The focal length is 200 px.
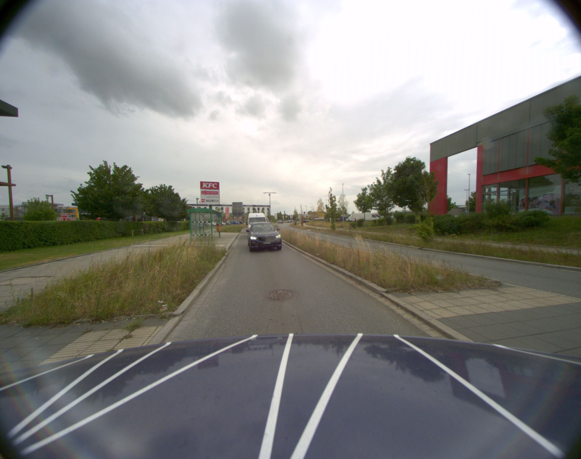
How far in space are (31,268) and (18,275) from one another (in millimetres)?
795

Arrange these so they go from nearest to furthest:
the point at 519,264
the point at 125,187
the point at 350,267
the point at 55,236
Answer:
1. the point at 350,267
2. the point at 519,264
3. the point at 55,236
4. the point at 125,187

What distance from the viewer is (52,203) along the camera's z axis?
31.1 meters

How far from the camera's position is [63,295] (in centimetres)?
380

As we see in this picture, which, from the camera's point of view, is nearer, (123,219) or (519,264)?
(519,264)

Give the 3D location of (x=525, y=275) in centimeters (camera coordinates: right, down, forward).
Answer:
(706, 132, 615)

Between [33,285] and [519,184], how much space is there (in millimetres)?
38941

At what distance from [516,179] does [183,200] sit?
37.9m

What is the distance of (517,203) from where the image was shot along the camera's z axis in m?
21.5

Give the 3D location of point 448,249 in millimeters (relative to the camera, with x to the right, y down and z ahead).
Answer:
(8091, 886, 10515)

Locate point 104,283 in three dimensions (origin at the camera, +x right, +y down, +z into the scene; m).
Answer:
(-4.20, 1.16, 4.58)

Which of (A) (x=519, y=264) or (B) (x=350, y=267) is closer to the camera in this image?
(B) (x=350, y=267)

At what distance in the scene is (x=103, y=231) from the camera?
49.7 feet

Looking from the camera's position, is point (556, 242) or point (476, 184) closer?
point (556, 242)

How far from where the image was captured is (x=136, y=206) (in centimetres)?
1741

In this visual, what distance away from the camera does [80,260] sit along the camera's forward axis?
8.44m

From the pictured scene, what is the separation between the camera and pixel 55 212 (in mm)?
30516

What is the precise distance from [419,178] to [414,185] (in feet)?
3.31

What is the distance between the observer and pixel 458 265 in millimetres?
7823

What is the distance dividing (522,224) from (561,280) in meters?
12.8

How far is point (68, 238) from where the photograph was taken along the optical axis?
40.1ft

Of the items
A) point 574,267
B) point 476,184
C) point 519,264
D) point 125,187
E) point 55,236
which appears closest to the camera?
point 574,267

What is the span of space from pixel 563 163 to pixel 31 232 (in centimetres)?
2814
